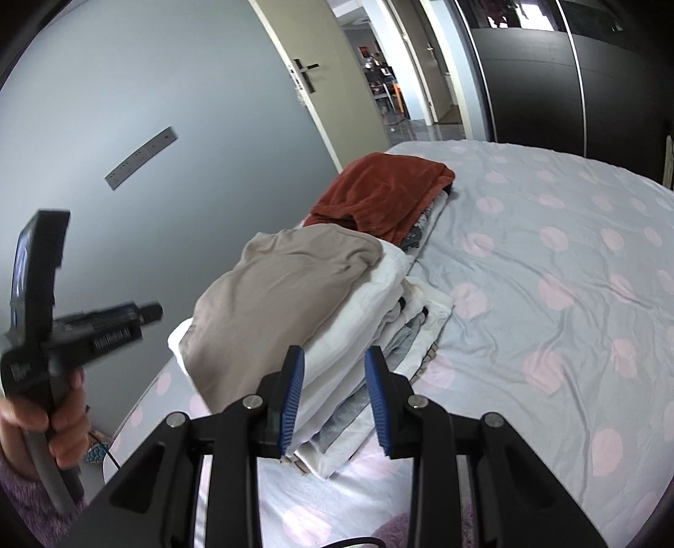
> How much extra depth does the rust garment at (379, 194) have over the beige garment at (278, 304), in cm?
20.2
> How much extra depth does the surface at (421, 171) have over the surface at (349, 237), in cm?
18.0
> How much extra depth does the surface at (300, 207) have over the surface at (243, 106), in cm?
49.4
